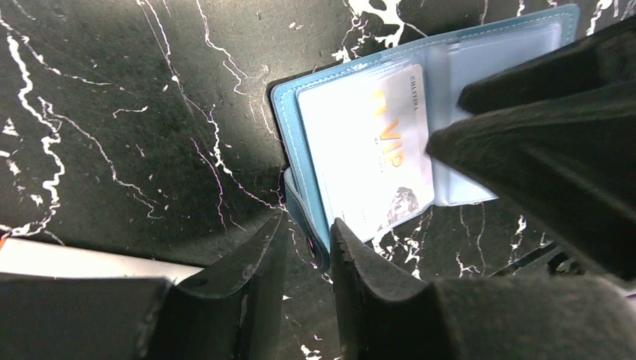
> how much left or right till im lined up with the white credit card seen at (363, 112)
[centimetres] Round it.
3cm right
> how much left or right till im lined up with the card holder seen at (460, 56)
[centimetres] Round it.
8cm right
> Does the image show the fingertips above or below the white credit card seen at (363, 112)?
Below
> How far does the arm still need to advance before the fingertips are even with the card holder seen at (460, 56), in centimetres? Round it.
Around 7cm
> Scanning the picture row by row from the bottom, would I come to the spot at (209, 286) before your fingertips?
Yes
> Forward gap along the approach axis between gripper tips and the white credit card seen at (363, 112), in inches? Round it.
Around 2in
